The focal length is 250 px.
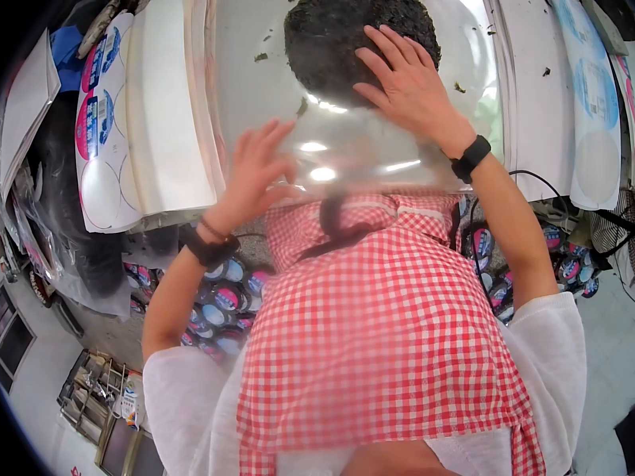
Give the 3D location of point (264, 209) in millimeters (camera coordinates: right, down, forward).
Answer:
(-73, -40, 331)

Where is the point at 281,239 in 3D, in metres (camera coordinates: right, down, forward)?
(-0.056, 0.002, 0.377)

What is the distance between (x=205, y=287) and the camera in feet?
4.032

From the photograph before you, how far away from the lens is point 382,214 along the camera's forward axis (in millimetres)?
296

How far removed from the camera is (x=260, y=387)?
0.503ft

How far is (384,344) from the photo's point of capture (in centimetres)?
14.7

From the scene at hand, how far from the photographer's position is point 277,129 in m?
0.307

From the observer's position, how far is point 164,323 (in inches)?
10.11

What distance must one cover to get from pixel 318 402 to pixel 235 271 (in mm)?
1178

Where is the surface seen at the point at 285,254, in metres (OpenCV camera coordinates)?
(-0.045, 0.023, 0.346)

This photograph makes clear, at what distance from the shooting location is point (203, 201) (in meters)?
0.355

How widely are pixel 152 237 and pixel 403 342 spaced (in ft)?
2.177

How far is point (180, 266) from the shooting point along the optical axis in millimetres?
288

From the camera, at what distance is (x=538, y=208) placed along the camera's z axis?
2.700 ft
